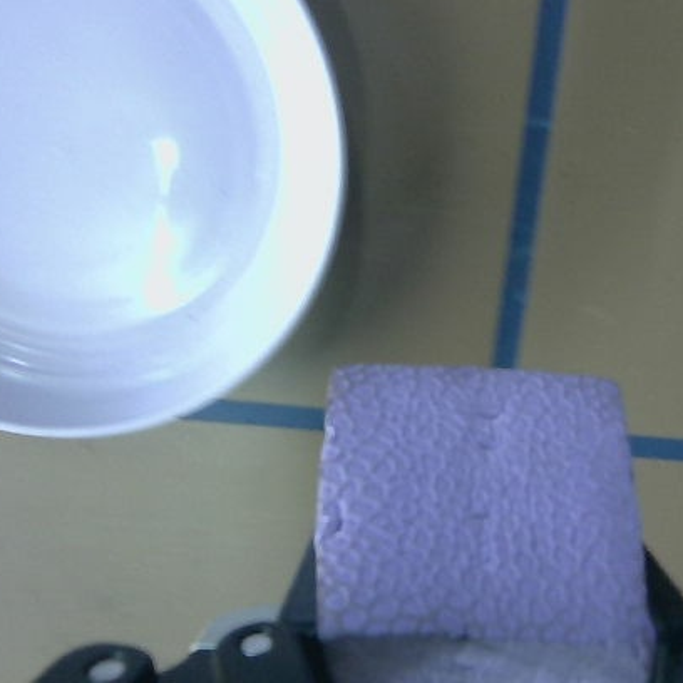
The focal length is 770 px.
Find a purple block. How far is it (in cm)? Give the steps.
Pixel: (479, 519)
Edge pixels: (320, 497), (639, 523)
Apparent size = sqrt((639 - 320)**2 + (523 - 497)**2) = 320 px
Actual size ~ 5.2 cm
Depth = focal length * actual size / apparent size = 770 * 5.2 / 320 = 12.5 cm
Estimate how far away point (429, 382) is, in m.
0.14
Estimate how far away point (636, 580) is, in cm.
11.8
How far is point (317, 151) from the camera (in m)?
0.26
